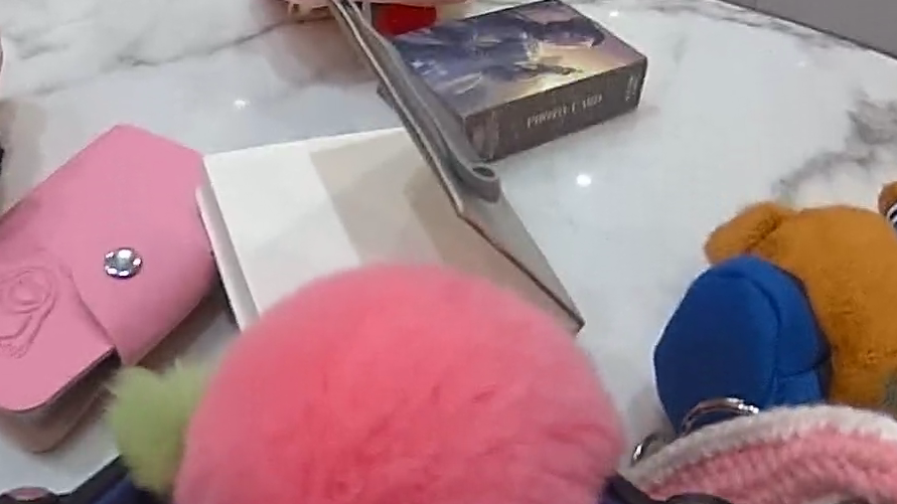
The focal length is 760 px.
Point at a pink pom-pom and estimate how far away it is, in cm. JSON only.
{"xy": [402, 457], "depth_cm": 9.9}
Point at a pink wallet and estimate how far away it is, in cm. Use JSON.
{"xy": [100, 262], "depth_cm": 19.6}
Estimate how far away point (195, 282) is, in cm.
20.0
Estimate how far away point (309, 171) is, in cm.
20.7
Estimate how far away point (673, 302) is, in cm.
21.6
